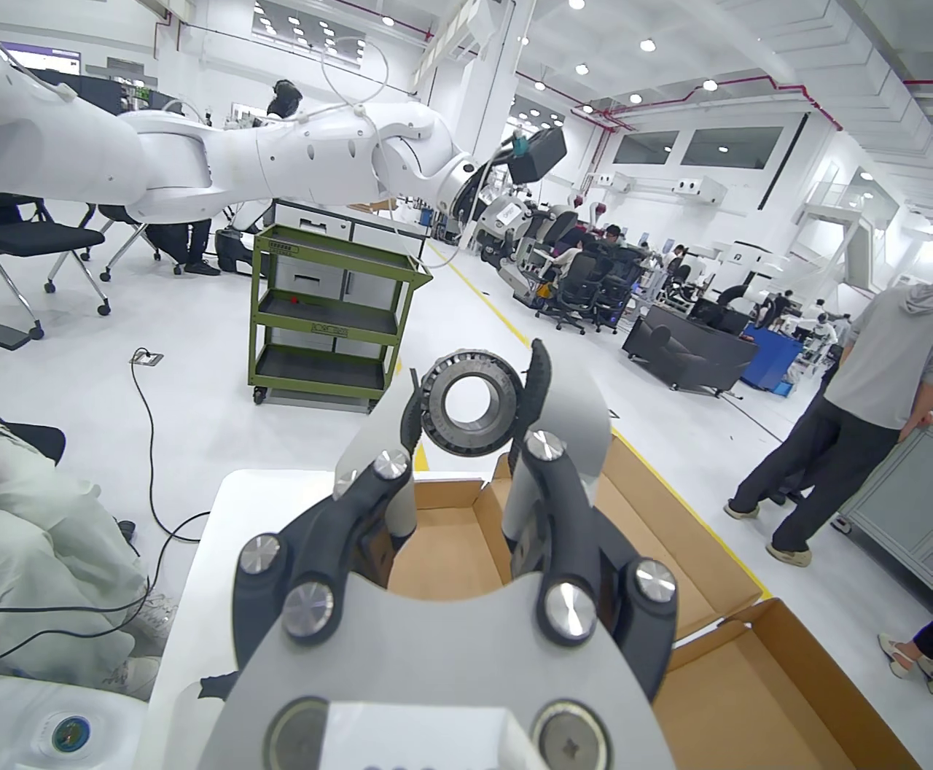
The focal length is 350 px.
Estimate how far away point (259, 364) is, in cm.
164.7
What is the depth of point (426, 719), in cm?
4.4
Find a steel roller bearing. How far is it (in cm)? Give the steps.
Position in the image: (487, 434)
Opposite edges: (458, 455), (479, 351)
Span in the image = √((479 − 458)² + (455 − 351)²) = 106 px
Actual span ≈ 3.9 cm
Distance = focal length × actual span / span in the image = 350 × 3.9 / 106 = 12.9 cm
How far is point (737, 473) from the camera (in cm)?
221.9
